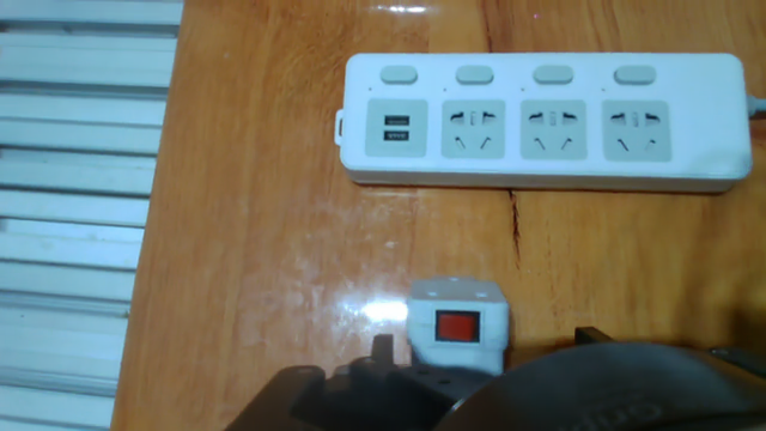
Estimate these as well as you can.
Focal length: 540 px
the socket at (x=554, y=119) grip opening ... 33 mm
